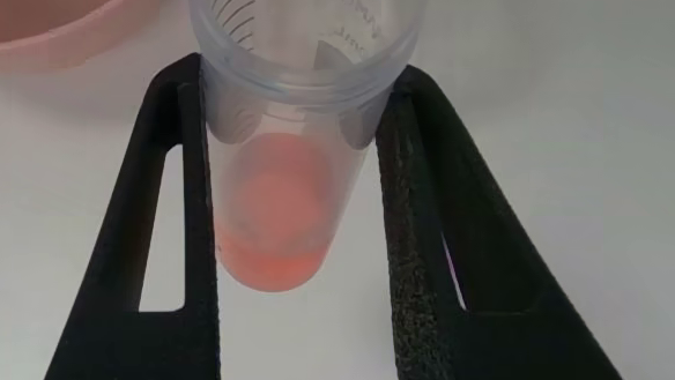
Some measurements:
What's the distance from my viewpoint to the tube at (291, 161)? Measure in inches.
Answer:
4.7 inches.
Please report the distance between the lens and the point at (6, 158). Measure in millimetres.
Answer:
310 millimetres.
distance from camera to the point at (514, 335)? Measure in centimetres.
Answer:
8.1 centimetres.
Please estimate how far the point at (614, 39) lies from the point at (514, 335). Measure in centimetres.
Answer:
28.8 centimetres.
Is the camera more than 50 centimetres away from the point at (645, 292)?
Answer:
No.
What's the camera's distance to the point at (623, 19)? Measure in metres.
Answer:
0.341 metres.
